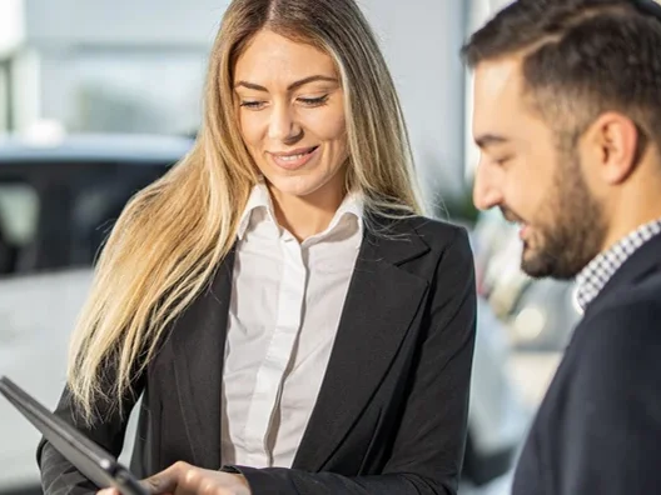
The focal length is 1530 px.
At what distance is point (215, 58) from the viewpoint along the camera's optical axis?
1.95 meters

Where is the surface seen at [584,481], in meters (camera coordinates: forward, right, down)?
(1.11, 0.18, 0.17)

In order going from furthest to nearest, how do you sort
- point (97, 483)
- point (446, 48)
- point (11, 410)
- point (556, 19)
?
point (446, 48) → point (11, 410) → point (97, 483) → point (556, 19)

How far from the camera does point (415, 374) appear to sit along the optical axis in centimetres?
188

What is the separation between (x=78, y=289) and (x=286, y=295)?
246 centimetres

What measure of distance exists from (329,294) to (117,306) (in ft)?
0.88

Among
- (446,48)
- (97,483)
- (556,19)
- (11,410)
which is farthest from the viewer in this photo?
(446,48)

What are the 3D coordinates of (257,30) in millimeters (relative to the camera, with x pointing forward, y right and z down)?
(1918, -92, -272)

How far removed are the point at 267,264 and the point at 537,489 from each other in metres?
0.85

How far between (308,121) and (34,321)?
2.48 meters

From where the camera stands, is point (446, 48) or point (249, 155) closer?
point (249, 155)

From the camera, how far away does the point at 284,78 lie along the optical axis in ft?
6.23

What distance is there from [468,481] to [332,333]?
9.16 feet

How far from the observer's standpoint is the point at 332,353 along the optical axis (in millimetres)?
1862

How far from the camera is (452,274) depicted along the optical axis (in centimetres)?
193

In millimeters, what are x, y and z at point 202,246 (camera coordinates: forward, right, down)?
(1935, -162, -1)

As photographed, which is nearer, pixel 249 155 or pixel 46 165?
pixel 249 155

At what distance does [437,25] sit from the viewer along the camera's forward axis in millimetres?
6793

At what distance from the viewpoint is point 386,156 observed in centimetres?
199

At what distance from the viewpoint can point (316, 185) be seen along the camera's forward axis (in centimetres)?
193

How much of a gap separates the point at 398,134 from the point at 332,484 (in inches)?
19.2

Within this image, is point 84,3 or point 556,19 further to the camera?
point 84,3

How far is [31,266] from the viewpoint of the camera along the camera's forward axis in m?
4.31
